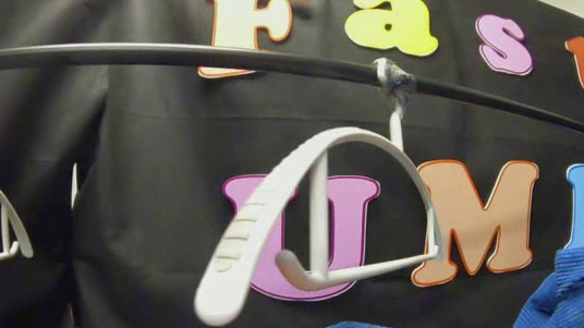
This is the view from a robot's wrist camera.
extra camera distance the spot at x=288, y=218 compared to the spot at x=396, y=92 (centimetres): 39.4
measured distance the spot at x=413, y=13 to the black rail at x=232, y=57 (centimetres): 71.1
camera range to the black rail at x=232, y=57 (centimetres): 22.7
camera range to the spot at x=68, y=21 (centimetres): 53.0
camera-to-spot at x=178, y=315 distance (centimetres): 59.9
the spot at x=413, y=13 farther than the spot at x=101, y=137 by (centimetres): 12.5
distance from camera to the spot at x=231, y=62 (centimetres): 22.8
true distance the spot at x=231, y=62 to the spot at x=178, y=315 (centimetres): 58.4
